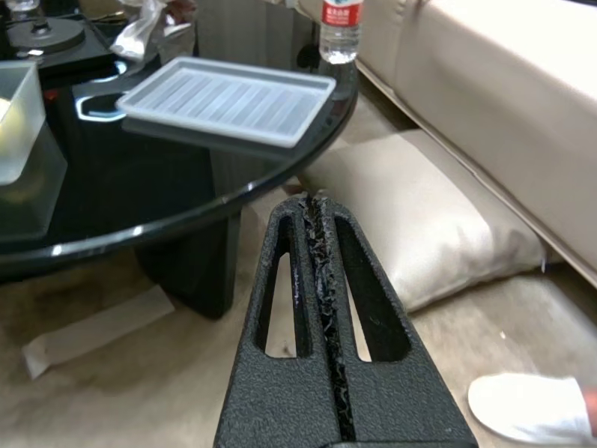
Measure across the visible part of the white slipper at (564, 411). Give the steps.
True size ~ 9.8 cm
Edge pixels: (562, 444), (567, 378)
Size in pixels = sqrt((567 - 562)**2 + (444 - 378)**2) = 66 px
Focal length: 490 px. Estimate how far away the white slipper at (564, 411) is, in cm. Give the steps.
Distance = focal length * true size / size in pixels = 490 * 9.8 / 66 = 72.8 cm
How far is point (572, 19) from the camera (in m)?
0.94
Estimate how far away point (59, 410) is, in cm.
77.7
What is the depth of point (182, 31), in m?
0.90
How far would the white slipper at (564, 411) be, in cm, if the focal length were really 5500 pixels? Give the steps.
Distance = focal length * true size / size in pixels = 5500 * 9.8 / 66 = 816.7 cm
